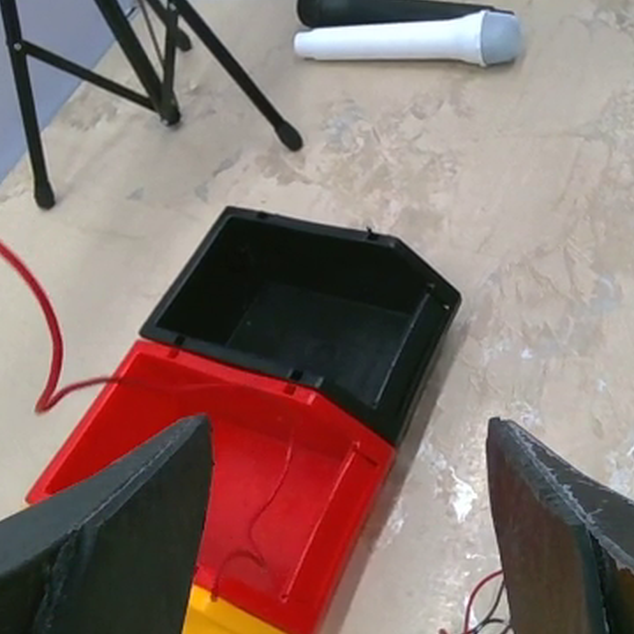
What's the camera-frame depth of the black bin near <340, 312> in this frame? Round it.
The depth is 0.53 m.

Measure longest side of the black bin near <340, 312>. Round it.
Roughly 0.18 m at its longest.

